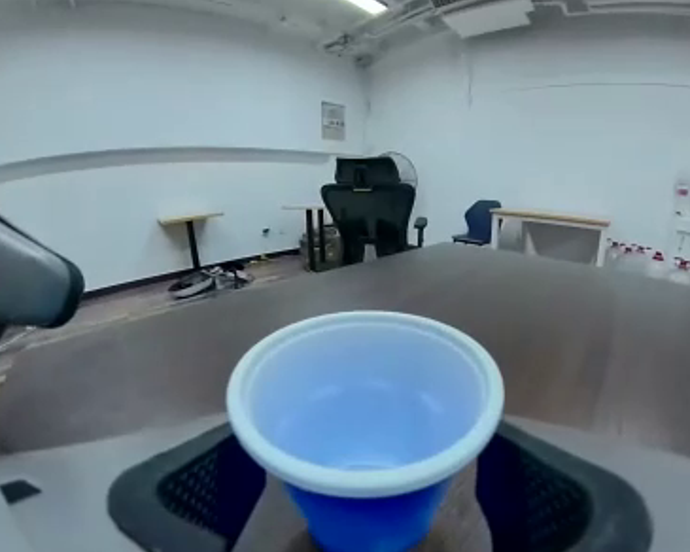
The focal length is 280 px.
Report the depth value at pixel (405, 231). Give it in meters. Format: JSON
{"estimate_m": 1.593}

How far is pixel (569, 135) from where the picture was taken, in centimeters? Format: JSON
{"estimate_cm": 222.4}

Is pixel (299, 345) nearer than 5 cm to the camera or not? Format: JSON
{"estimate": false}

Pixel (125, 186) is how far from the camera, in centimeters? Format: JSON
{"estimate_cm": 248.2}

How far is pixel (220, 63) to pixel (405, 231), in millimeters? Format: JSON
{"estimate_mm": 2991}

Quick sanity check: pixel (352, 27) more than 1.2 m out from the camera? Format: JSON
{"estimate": true}

